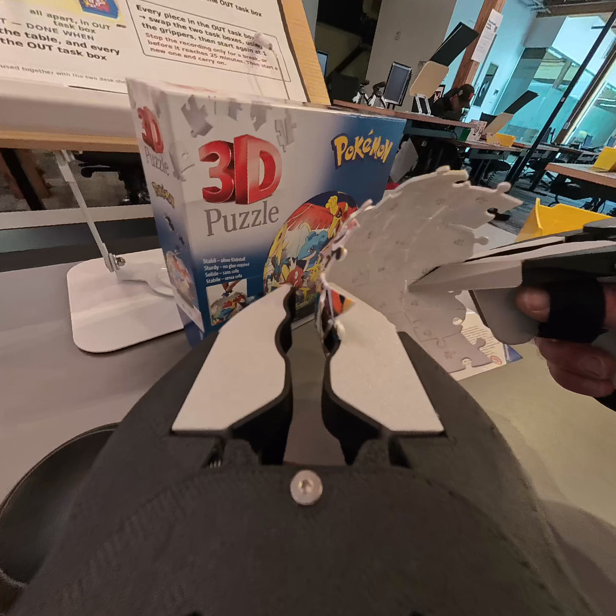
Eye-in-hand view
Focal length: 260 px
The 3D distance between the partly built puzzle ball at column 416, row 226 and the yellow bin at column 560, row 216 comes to 49.4 centimeters.
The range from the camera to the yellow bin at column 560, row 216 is 44.7 centimeters.
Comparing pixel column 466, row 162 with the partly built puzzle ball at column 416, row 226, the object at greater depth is pixel column 466, row 162.
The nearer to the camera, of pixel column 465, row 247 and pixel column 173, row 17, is pixel column 465, row 247.
